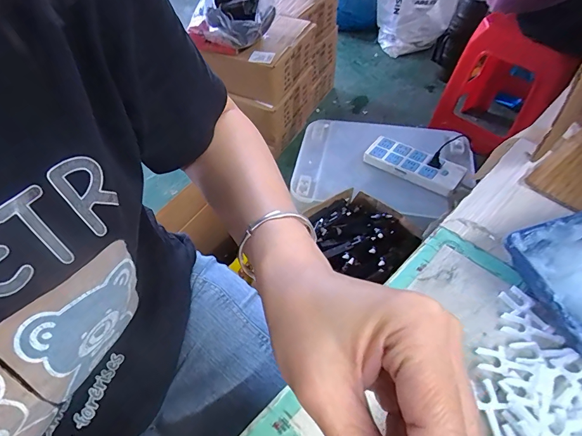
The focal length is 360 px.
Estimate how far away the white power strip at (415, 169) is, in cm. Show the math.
Opposite edges: (370, 144), (460, 183)
True span ≈ 24.2 cm
Span in the image = √((460 − 370)² + (183 − 144)²) = 98 px
Distance from the camera = focal length × true span ÷ span in the image = 360 × 24.2 ÷ 98 = 88.9 cm
